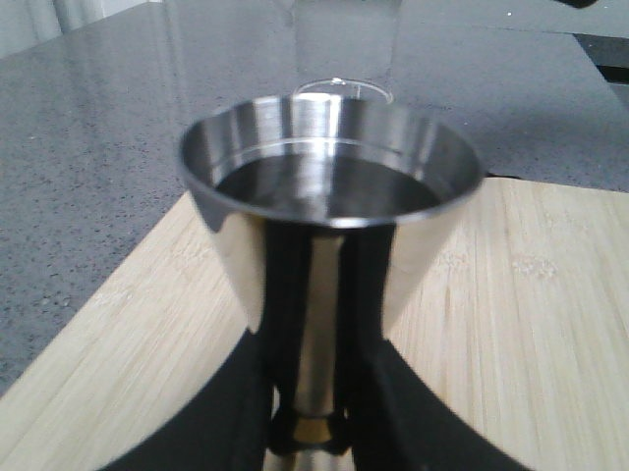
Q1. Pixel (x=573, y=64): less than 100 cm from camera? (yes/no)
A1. yes

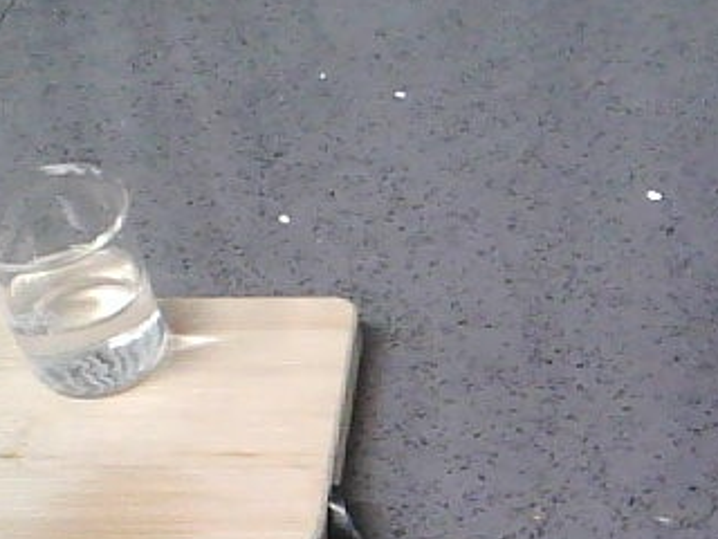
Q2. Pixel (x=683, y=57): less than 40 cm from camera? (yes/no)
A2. no

